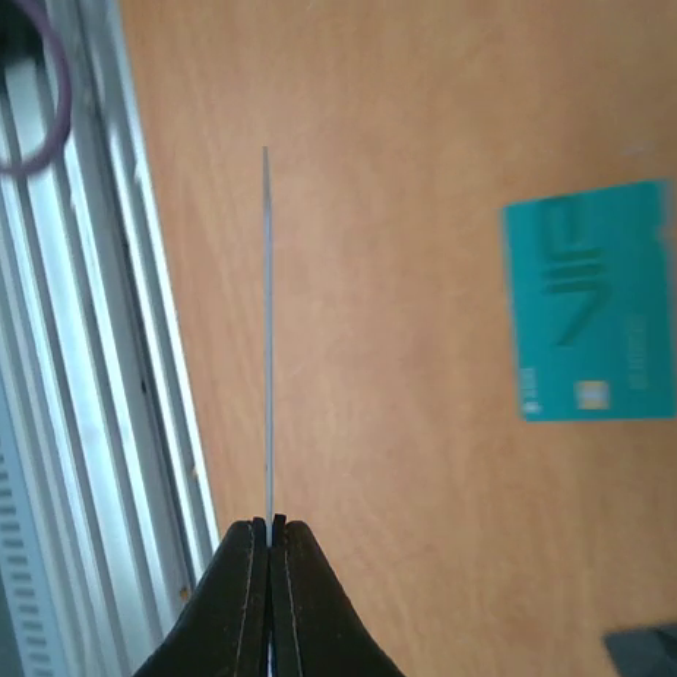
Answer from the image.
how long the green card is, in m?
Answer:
0.084 m
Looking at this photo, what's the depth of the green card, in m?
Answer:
0.209 m
